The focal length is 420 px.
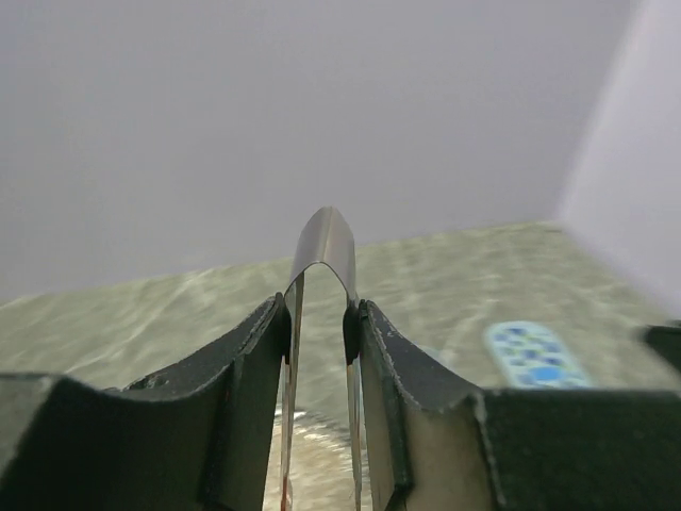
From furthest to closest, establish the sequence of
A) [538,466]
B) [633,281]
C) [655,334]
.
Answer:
[633,281]
[655,334]
[538,466]

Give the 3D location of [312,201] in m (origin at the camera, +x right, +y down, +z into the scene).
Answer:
(-0.043, -0.091, 0.677)

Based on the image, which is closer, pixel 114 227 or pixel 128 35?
pixel 128 35

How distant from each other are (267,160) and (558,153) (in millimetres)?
546

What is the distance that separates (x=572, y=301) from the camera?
652 millimetres

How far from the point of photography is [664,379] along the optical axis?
1.753 ft

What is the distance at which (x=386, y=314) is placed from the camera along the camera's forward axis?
609 millimetres

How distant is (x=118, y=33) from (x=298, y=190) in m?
0.304

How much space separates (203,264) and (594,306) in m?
0.623

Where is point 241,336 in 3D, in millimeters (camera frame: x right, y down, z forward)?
(-24, 20, 104)

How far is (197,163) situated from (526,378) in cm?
52.2

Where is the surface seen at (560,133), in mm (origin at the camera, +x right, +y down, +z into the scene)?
(403, -227, 753)

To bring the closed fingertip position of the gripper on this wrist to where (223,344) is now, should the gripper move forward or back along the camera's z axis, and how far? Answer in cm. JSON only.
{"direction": "back", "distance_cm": 5.0}

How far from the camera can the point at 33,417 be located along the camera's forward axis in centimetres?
3.3

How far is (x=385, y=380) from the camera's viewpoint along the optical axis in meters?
0.079

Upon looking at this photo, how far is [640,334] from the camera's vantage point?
29.5 cm

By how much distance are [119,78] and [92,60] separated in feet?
0.106

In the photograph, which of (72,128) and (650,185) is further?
(650,185)

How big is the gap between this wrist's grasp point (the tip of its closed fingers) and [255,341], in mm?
50

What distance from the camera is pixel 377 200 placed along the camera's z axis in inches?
28.14

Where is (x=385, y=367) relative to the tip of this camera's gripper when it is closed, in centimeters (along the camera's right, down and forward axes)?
(1.6, 0.5, -6.3)

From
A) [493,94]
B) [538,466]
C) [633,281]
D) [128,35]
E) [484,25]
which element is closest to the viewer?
[538,466]

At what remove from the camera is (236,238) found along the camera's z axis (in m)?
0.671

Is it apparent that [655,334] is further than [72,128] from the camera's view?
No

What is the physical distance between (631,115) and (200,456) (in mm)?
854

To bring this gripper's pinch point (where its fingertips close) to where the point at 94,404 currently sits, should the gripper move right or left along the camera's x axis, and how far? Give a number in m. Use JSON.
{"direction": "left", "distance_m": 0.018}

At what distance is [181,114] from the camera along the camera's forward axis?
54.4cm
